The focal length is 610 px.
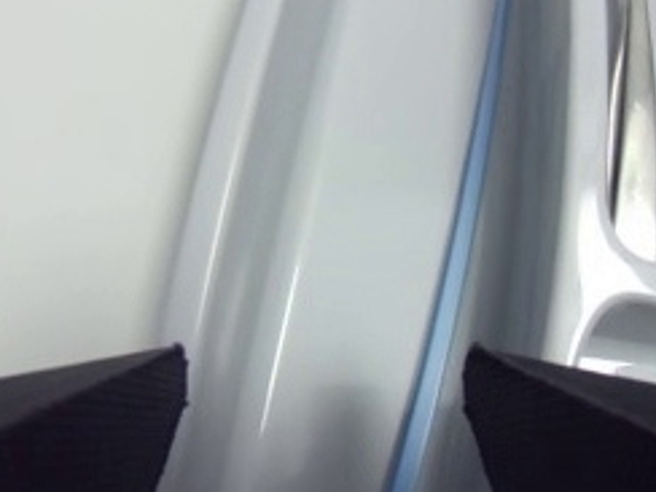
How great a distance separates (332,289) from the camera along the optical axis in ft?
0.569

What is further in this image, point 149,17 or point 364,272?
point 149,17

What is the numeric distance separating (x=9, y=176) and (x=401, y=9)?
0.490 feet

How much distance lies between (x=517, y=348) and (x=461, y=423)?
29mm

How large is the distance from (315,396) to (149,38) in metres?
0.136

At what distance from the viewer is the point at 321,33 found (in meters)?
0.186

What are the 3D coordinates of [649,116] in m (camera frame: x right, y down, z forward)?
(0.106, -0.041, 0.179)

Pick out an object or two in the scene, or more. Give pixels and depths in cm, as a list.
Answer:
- drawer organizer [358,71]: 19.3 cm

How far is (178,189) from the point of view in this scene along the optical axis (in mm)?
187

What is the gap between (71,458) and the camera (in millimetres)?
72

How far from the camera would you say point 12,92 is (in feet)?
0.664

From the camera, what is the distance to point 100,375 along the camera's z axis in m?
0.085

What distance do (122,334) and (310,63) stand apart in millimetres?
100

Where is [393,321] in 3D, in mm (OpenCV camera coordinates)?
(18, 21, 170)

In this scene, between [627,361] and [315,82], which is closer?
[627,361]

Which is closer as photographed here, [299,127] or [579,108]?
[579,108]

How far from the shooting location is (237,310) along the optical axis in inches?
5.85

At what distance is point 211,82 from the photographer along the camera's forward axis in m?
0.198
